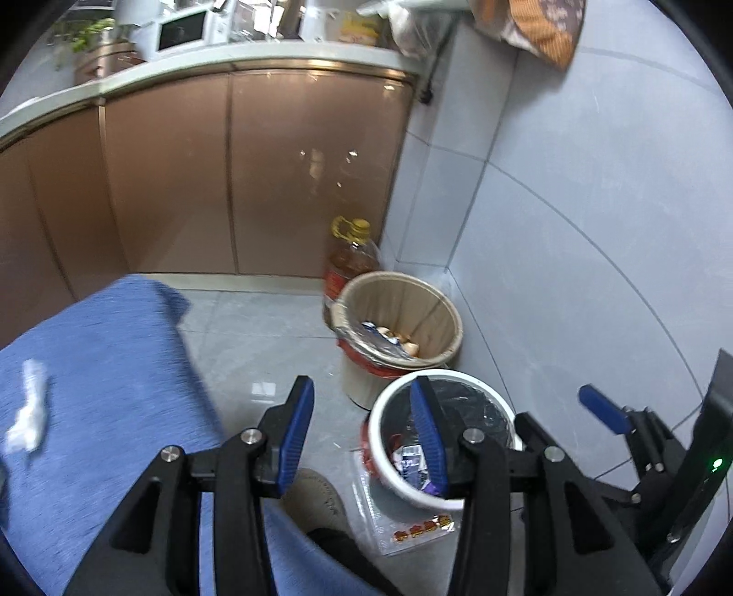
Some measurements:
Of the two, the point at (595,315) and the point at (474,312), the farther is the point at (474,312).
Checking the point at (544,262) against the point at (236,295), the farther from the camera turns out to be the point at (236,295).
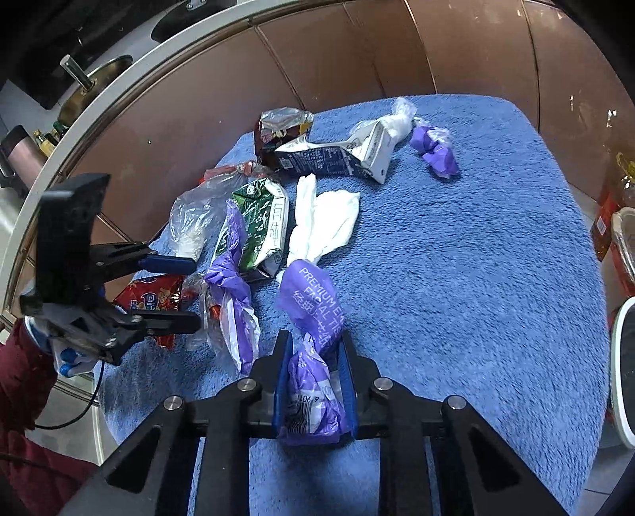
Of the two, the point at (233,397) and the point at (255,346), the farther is the point at (255,346).
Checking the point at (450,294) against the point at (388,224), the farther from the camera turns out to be the point at (388,224).
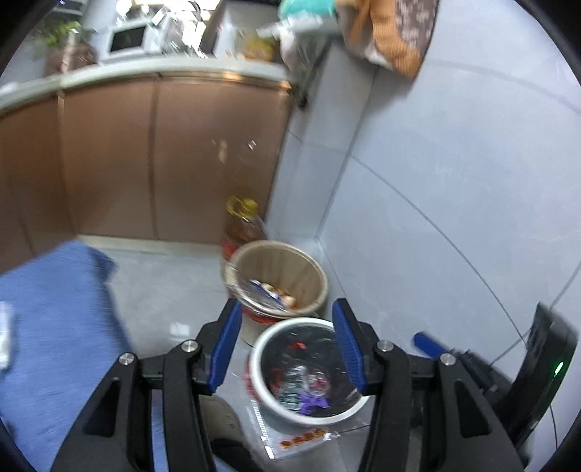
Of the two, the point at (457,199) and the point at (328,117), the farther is the point at (328,117).
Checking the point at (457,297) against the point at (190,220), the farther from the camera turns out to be the point at (190,220).
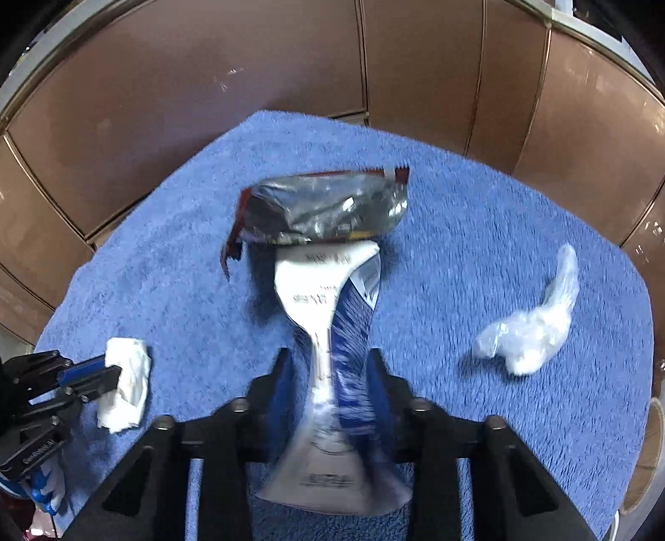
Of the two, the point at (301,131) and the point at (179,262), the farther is the point at (301,131).
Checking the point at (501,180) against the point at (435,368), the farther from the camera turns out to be the point at (501,180).
